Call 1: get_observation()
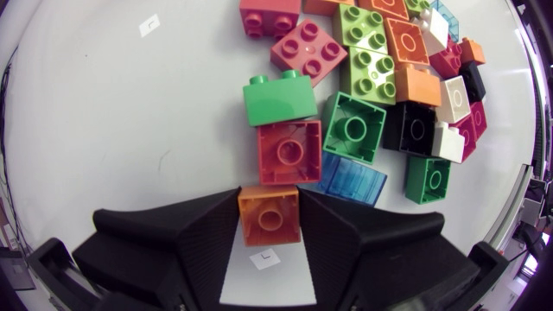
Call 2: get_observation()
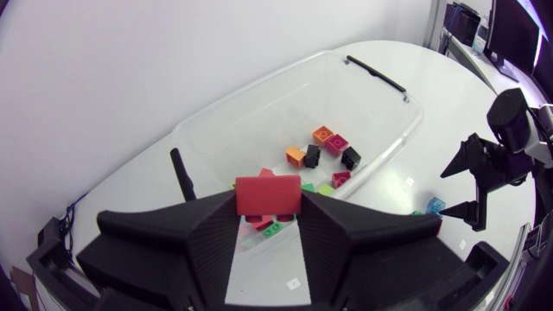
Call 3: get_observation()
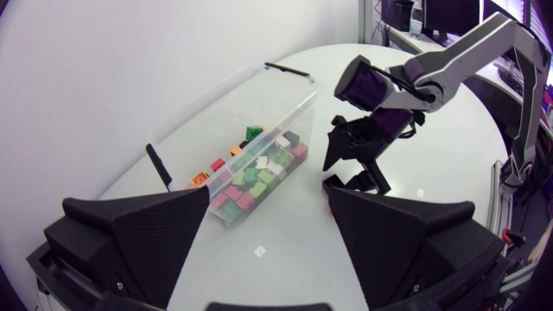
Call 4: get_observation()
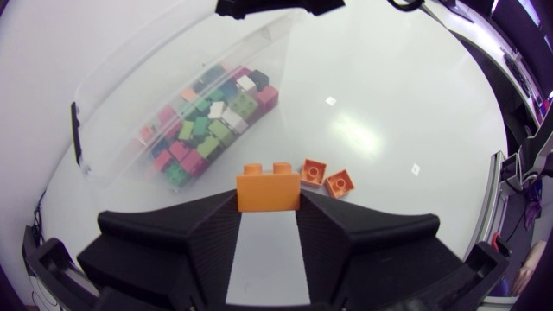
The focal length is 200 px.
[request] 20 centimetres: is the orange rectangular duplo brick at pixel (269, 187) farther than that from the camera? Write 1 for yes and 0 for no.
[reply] 0
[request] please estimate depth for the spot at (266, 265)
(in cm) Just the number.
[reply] 22.9
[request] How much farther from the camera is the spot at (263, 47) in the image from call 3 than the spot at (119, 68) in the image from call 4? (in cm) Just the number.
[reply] 50.6
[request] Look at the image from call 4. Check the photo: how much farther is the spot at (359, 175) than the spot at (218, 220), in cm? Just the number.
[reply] 20.5
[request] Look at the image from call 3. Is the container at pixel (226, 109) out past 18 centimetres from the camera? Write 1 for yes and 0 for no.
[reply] 1
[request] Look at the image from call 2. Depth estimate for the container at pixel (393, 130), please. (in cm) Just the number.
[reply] 24.4
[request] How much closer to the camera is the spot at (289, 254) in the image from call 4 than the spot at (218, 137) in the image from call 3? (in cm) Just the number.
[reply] 17.6
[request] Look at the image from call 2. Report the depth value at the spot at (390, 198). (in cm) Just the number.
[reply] 29.5
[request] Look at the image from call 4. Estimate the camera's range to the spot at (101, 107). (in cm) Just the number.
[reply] 39.1
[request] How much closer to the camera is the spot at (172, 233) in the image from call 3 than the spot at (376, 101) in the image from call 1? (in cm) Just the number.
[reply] 3.4
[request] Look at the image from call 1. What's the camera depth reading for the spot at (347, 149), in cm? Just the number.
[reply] 10.5
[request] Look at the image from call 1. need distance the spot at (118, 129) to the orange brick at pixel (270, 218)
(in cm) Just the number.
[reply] 12.8
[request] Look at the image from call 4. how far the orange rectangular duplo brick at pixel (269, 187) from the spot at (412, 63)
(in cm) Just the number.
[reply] 49.5
